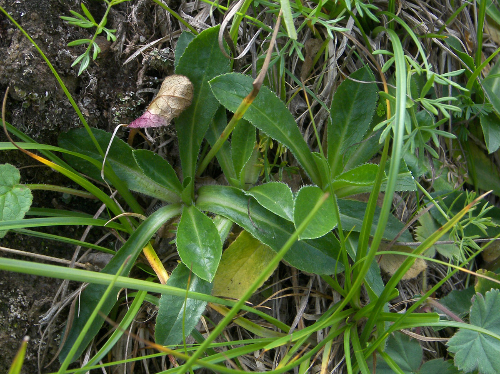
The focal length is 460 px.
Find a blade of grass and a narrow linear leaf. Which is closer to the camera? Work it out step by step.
Blade of grass: pixel (243, 105), depth ≈ 15.3 cm
Narrow linear leaf: pixel (111, 269), depth ≈ 17.4 cm
Compare the depths: 15.3 < 17.4
Closer: blade of grass
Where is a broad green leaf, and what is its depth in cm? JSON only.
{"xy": [204, 100], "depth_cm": 18.6}
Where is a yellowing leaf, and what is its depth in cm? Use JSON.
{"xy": [241, 266], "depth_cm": 17.6}
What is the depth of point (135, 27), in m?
0.192
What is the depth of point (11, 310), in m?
0.174
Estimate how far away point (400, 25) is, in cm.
20.2
